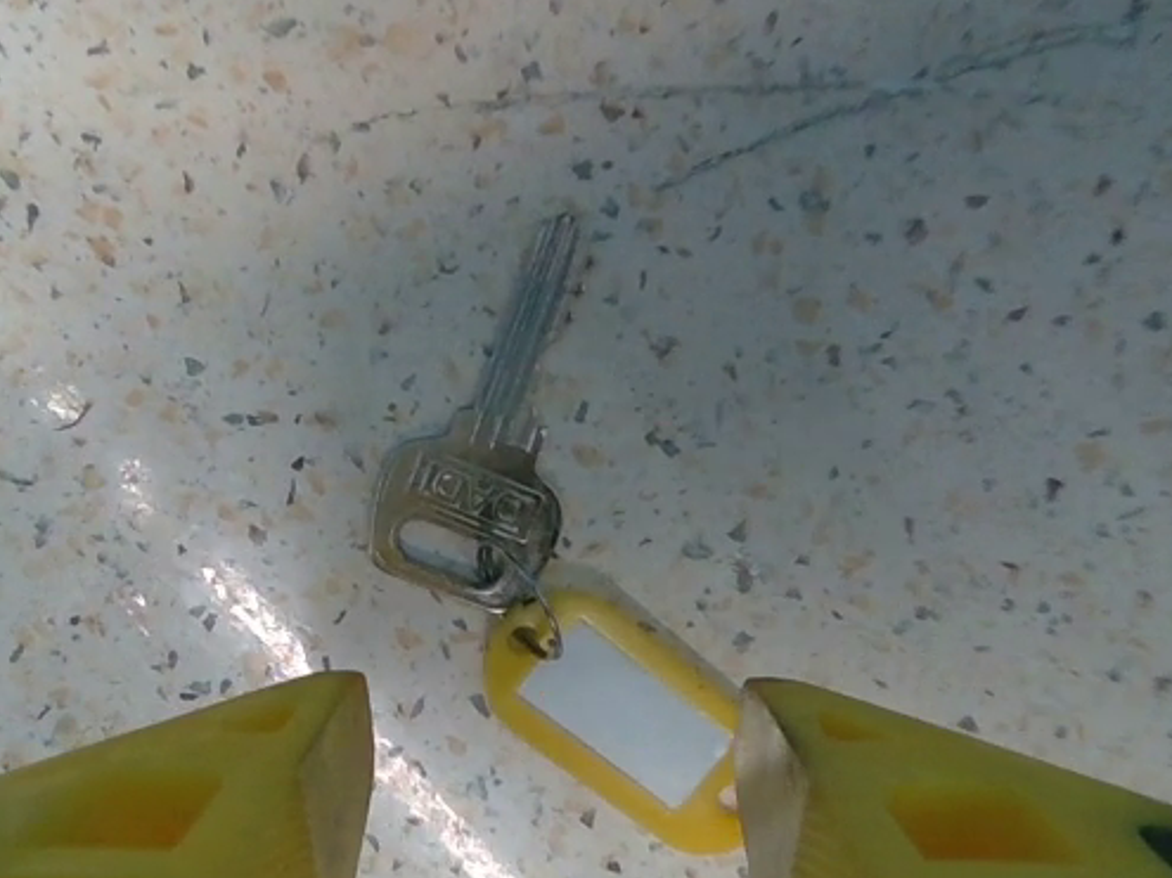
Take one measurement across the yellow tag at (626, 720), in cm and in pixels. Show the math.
True size ≈ 2.4 cm
Endpoints: (581, 782), (682, 646)
Size in the image = √((682 − 581)² + (782 − 646)²) = 169 px
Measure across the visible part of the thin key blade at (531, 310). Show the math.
True size ≈ 3.1 cm
Endpoints: (488, 436), (564, 217)
Size in the image = √((564 − 488)² + (436 − 217)²) = 232 px
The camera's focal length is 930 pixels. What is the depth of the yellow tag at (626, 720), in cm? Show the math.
Distance from the camera = focal length × true size ÷ size in the image = 930 × 2.4 ÷ 169 = 13.2 cm
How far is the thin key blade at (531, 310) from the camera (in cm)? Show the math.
Distance from the camera = focal length × true size ÷ size in the image = 930 × 3.1 ÷ 232 = 12.4 cm
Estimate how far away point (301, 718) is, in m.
0.079
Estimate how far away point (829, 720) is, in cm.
8.0
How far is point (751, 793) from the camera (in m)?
0.086
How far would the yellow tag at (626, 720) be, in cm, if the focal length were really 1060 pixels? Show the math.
Distance from the camera = focal length × true size ÷ size in the image = 1060 × 2.4 ÷ 169 = 15.1 cm
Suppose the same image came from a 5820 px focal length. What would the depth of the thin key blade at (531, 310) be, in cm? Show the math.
Distance from the camera = focal length × true size ÷ size in the image = 5820 × 3.1 ÷ 232 = 77.8 cm
